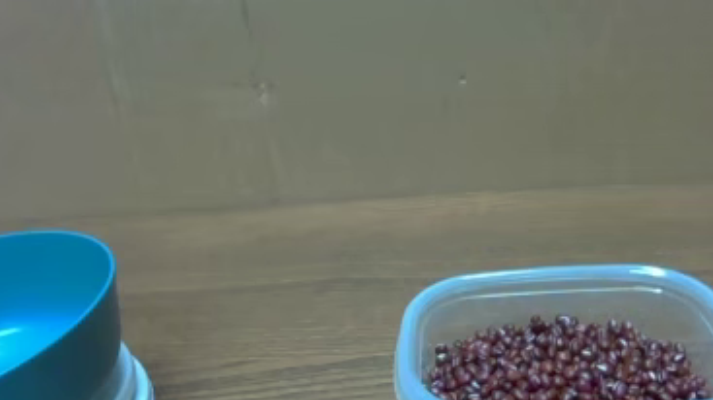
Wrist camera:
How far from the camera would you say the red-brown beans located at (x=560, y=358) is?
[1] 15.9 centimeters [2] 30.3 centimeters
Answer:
[2] 30.3 centimeters
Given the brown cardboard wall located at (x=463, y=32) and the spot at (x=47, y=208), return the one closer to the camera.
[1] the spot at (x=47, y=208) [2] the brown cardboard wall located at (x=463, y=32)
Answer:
[2] the brown cardboard wall located at (x=463, y=32)
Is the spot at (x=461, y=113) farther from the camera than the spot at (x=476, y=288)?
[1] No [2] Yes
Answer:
[2] Yes
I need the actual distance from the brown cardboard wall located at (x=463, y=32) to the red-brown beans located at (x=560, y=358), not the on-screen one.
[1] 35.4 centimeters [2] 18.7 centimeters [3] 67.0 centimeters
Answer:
[1] 35.4 centimeters
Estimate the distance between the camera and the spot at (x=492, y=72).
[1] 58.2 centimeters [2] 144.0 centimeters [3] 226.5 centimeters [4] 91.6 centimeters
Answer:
[1] 58.2 centimeters
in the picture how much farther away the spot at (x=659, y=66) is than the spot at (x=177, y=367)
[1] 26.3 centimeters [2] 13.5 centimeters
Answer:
[2] 13.5 centimeters
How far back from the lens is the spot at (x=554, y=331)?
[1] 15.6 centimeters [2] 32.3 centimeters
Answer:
[2] 32.3 centimeters
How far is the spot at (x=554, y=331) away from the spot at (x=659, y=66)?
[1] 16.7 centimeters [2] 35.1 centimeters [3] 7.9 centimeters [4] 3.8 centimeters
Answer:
[2] 35.1 centimeters
